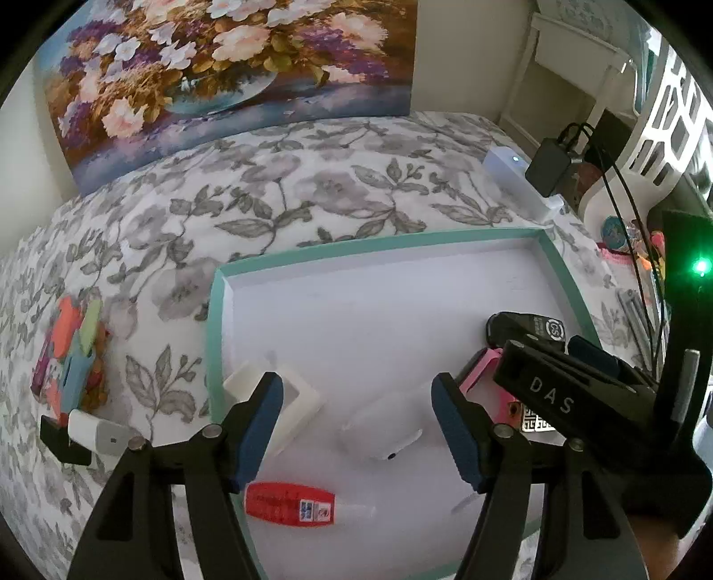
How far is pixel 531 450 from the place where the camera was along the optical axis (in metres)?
0.061

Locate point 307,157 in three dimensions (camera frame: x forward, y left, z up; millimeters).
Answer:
(281, 56, 173)

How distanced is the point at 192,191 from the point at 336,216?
0.590 feet

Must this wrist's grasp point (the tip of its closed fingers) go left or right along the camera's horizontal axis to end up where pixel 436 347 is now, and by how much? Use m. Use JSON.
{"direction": "right", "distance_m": 0.058}

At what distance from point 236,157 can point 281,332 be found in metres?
0.249

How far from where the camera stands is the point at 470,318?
199mm

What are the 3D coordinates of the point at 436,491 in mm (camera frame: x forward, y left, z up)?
(143, -53, -120)

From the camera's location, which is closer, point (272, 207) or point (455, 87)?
point (272, 207)

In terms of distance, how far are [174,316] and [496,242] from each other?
0.287m

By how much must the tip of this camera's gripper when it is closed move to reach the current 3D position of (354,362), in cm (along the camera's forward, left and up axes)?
(5.0, 0.1, -0.3)

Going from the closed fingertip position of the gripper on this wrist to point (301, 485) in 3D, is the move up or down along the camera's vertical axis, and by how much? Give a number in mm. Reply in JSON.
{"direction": "down", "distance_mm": 71}

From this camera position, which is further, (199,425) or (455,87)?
(455,87)

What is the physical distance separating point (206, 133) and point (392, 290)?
1.172 feet

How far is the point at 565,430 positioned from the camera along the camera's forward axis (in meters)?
0.072

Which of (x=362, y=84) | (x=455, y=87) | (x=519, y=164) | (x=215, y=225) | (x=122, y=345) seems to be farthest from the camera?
(x=455, y=87)

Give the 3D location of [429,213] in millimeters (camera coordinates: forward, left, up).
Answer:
(251, -73, 91)

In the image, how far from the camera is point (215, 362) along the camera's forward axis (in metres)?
0.152

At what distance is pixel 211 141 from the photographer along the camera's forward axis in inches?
12.18

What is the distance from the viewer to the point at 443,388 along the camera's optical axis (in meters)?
0.100

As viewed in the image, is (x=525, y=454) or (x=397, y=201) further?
(x=397, y=201)

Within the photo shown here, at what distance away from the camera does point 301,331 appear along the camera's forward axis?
0.188 m

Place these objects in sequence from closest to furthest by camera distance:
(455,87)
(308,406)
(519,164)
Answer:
(308,406) < (519,164) < (455,87)

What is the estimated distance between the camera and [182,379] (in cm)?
16.9

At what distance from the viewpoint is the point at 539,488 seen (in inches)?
5.46

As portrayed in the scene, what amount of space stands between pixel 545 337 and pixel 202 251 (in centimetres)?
29.1

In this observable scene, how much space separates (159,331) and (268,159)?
225 millimetres

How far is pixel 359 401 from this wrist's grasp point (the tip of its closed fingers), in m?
0.047
